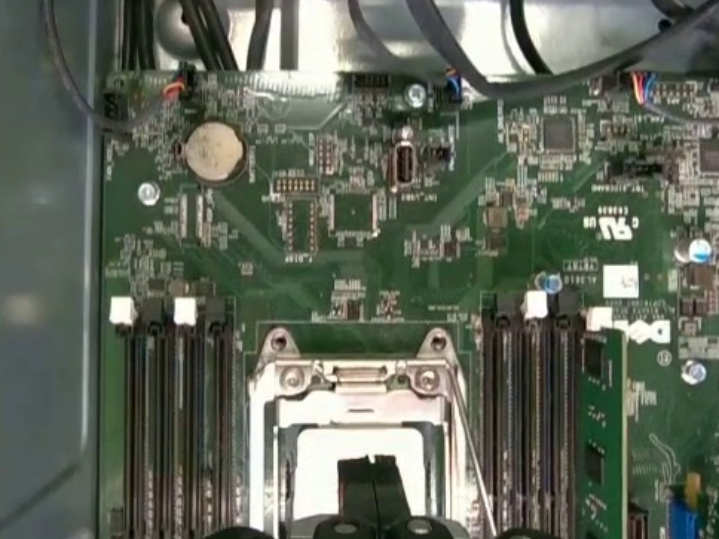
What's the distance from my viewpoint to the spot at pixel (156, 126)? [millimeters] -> Roughly 204 millimeters.
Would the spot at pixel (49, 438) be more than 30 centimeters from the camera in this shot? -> No.
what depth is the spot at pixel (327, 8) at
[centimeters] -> Roughly 22.2 centimeters.
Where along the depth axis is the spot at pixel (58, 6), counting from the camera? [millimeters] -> Roughly 172 millimeters.
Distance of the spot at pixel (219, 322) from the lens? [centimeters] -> Roughly 19.1 centimeters.
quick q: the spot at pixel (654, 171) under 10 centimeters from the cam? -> No.
